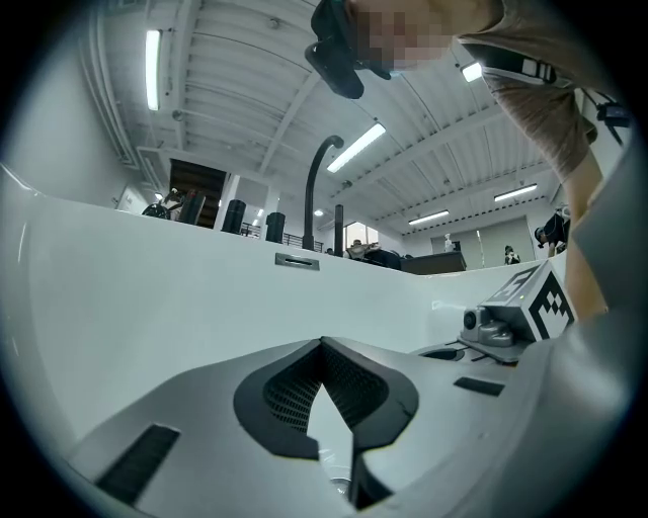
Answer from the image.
distance from the spot at pixel (x=257, y=181) to the overflow plate @ (x=297, y=262) is roughly 3.3 m
The extra depth of the dark curved faucet @ (x=310, y=195) over the overflow plate @ (x=297, y=262) is 0.1 m.
Looking through the camera, the spot at pixel (x=436, y=316) is about 0.7 m away.
The camera sees the spot at pixel (x=396, y=152) at a depth of 2.3 m.
